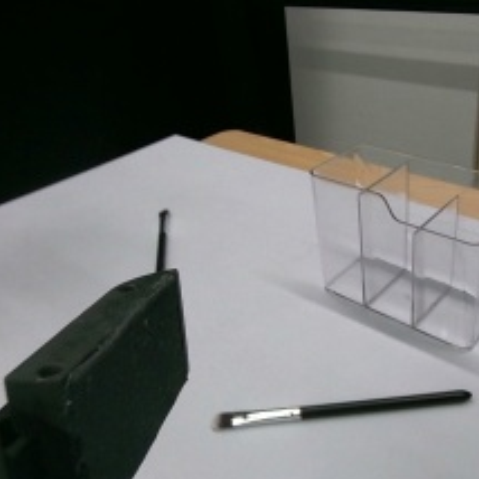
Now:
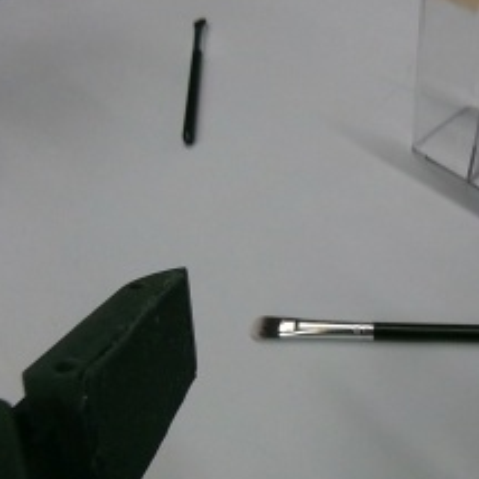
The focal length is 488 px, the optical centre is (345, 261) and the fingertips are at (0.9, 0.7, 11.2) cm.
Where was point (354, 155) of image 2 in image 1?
[283, 296]
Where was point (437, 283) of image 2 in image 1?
[346, 376]
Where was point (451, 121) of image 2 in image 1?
[352, 267]
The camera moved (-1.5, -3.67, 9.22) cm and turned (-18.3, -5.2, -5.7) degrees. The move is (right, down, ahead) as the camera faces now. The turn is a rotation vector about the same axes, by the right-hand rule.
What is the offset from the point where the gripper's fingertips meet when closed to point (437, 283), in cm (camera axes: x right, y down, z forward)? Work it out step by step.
Same point in image 1: (346, 376)
Lens distortion: small
With the camera's turn undone = (346, 376) rotated by (18.3, 5.2, 5.7) degrees = (387, 220)
Parallax in y = 220 - 283 = -63 px
Pixels from centre = 220 - 261 = -41 px
Depth = (focal length * move down - pixels from centre * move ahead) / parallax = (488 * (-3.67) - (-41) * 9.22) / (-63) = (-1790.96 - (-378.02)) / (-63) = -1412.94 / (-63) = 22.4 cm
Right of the camera = (x - centre x) * depth / focal length = (437 - 345) * 22.4 / 488 = 4.2 cm
Down from the camera = (y - centre y) * depth / focal length = (283 - 261) * 22.4 / 488 = 1.0 cm
Offset = (right, down, depth) - fingertips = (4.2, 1.0, 22.4) - (0.9, 0.7, 11.2) = (3.3, 0.3, 11.2) cm
Between the fingers? no
